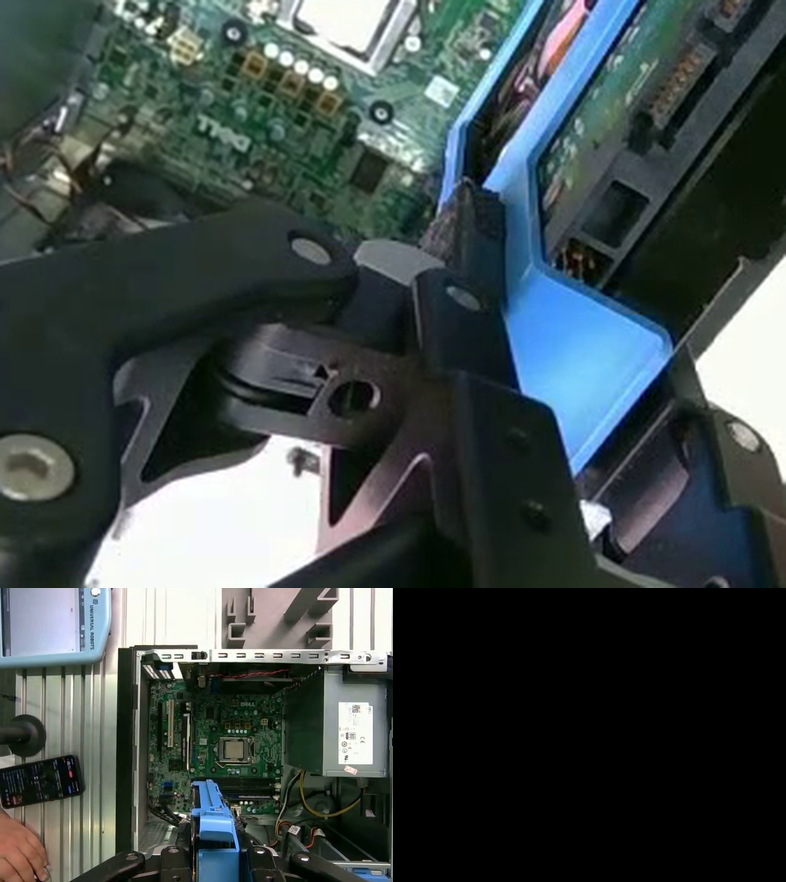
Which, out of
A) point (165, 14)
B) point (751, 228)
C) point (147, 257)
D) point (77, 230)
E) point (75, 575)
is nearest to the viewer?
point (75, 575)

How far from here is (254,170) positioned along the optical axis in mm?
451

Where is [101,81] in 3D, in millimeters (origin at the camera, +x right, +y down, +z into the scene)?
(-134, -98, 446)

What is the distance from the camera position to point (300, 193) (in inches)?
18.30

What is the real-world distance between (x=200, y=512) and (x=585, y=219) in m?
0.51

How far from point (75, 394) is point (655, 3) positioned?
10.8 cm

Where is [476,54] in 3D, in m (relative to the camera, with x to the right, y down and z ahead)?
(0.039, -0.109, 0.424)

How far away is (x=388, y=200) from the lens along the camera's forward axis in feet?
1.52

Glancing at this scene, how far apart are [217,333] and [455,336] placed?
27mm

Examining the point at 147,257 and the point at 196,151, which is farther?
the point at 196,151

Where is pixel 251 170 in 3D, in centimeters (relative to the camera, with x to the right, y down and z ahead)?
(-6.6, -5.9, 45.1)

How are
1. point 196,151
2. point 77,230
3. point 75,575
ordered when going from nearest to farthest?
1. point 75,575
2. point 77,230
3. point 196,151

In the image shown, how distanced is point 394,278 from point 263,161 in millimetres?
345

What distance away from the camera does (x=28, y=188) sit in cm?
40.1

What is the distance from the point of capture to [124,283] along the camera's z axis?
0.09m

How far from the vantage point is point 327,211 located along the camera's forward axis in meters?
0.47

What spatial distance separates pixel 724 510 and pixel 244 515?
52.2 centimetres

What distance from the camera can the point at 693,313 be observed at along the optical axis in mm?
129

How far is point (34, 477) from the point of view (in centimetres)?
6.9

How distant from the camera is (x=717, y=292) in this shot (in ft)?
0.42

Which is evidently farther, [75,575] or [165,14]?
[165,14]

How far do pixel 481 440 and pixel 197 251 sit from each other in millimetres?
37

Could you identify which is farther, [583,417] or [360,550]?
[583,417]
